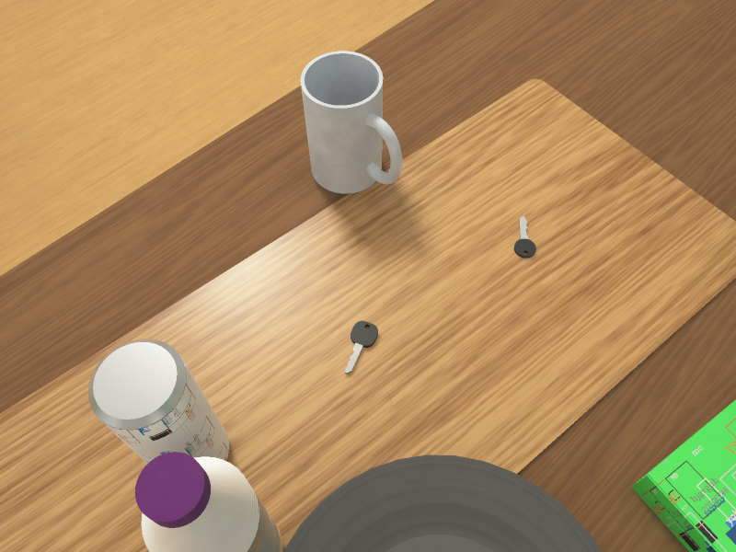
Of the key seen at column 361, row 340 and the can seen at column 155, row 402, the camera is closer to the can.
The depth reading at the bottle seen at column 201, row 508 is 28.9cm.
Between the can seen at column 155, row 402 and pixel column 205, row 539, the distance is 8.0cm.
